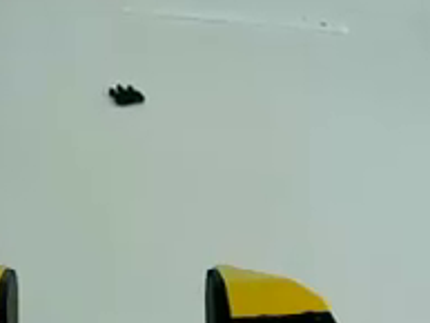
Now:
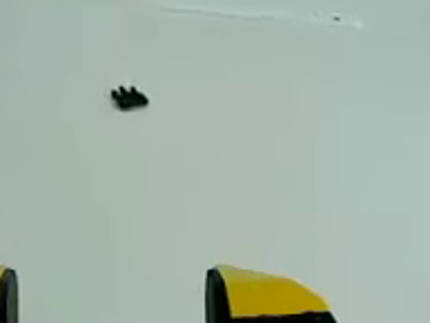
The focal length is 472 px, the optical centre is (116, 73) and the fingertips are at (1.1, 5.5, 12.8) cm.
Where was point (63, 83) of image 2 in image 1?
[60, 88]
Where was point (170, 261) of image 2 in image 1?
[168, 263]
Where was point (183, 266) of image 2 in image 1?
[181, 266]
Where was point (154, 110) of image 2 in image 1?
[148, 111]
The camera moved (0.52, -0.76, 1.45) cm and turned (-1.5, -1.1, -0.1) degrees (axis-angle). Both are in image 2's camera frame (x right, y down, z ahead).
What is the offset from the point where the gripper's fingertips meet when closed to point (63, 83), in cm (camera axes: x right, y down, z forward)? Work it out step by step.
Same point in image 1: (60, 88)
Lens distortion: small
Without the rotation = (60, 88) rotated by (1.5, 1.1, 0.1) degrees = (69, 76)
Shift in y = 76 − 83 = -7 px, too small to triangulate
Estimated depth ≈ 37.7 cm
Right of the camera = (x − centre x) × depth ÷ focal length = (63 − 116) × 37.7 ÷ 472 = -4.2 cm
Down from the camera = (y − centre y) × depth ÷ focal length = (83 − 73) × 37.7 ÷ 472 = 0.8 cm
Offset = (right, down, depth) − fingertips = (-4.2, 0.8, 37.7) − (1.1, 5.5, 12.8) = (-5.3, -4.7, 24.9) cm
Would closing now pinch that exact spot? no
